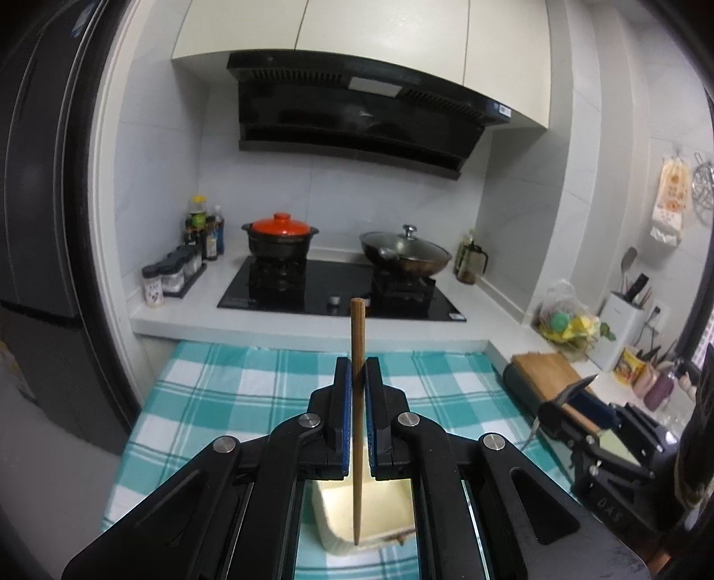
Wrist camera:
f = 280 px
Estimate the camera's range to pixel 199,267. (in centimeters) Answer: 83.1 cm.
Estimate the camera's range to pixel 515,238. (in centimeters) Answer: 89.8 cm.
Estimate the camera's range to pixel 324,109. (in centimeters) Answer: 73.9 cm.
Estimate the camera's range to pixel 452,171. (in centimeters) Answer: 95.9 cm.
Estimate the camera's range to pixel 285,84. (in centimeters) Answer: 64.5 cm.
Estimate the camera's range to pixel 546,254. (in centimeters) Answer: 74.1 cm.
